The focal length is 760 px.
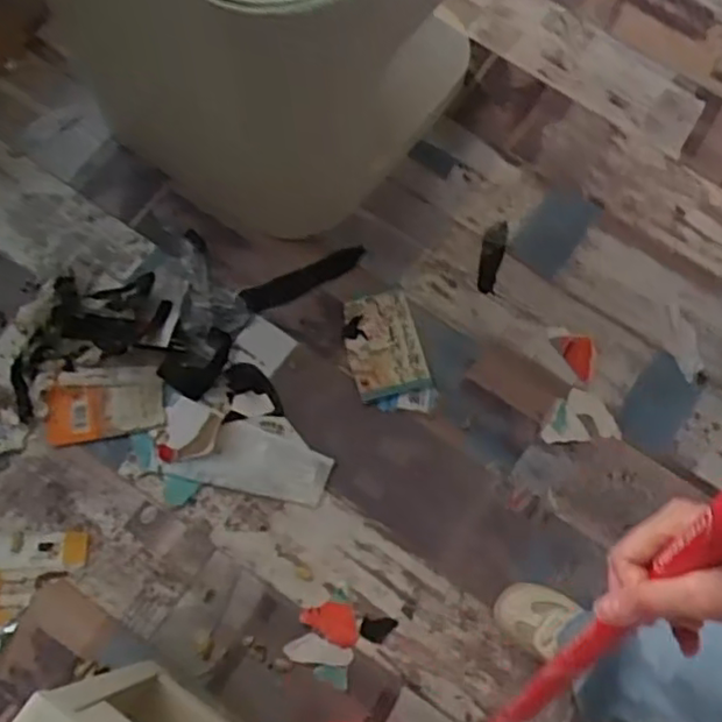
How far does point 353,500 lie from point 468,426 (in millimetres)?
220

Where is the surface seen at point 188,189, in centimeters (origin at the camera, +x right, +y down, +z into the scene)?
(-29.2, -29.0, 129.4)

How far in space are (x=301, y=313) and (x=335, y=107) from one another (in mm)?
365

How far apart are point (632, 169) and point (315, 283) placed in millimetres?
617

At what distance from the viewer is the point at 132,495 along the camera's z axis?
1.163 m

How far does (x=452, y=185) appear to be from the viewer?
1.338 m

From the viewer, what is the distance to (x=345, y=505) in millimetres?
1185

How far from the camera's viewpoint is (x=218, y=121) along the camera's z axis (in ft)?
3.342

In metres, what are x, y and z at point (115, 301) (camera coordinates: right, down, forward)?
(-0.387, -0.095, 1.208)

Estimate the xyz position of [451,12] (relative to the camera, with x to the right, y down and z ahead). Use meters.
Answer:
(0.170, -0.656, 1.439)

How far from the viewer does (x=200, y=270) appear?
1259 mm

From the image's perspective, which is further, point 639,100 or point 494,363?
point 639,100

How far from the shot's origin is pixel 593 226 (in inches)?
52.37

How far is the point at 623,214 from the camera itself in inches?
53.33

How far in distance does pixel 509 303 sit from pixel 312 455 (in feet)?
1.377

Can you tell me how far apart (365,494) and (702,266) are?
2.321ft

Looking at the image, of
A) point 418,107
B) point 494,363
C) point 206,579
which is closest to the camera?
point 206,579

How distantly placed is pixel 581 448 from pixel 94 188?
91.4 cm

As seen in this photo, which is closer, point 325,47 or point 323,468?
point 325,47

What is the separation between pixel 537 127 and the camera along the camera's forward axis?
139.1 cm

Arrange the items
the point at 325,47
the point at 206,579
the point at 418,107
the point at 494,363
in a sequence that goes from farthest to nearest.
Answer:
1. the point at 418,107
2. the point at 494,363
3. the point at 206,579
4. the point at 325,47

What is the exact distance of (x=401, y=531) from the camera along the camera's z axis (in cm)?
118.2
